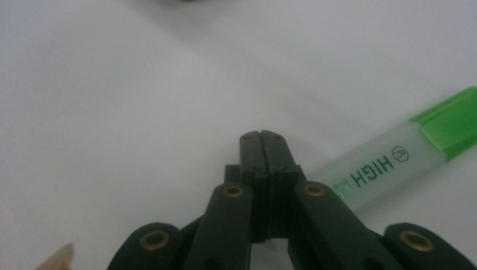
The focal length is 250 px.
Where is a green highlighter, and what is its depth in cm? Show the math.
Location: (405, 164)
Edges: (392, 129), (418, 175)
Size in pixels = √((418 - 392)² + (175 - 129)²) = 53 px
Actual size ≈ 2.7 cm
Distance from the camera = focal length × actual size / size in pixels = 250 × 2.7 / 53 = 12.7 cm
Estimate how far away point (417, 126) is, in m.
0.130
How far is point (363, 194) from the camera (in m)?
0.100
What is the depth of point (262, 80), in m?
0.152
